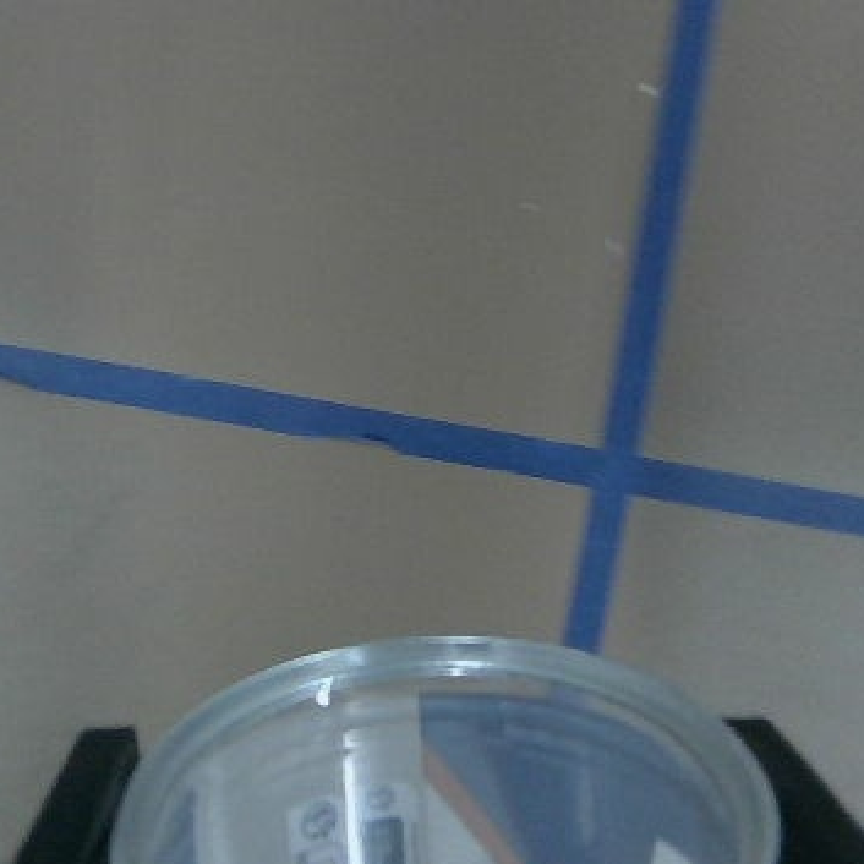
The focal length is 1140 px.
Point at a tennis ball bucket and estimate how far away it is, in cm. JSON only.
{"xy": [409, 786], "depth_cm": 15.5}
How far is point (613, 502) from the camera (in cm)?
28.4
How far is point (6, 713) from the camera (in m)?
0.286
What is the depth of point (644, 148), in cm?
27.4
